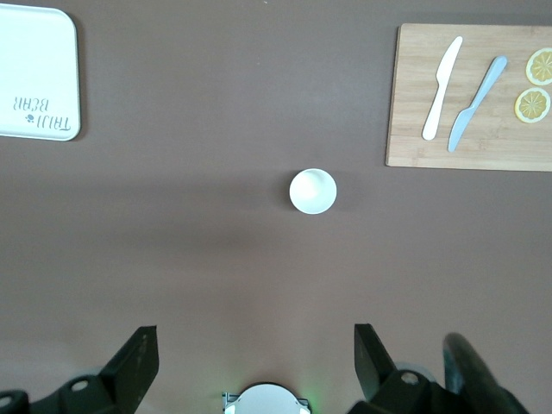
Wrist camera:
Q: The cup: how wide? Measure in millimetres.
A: about 77mm
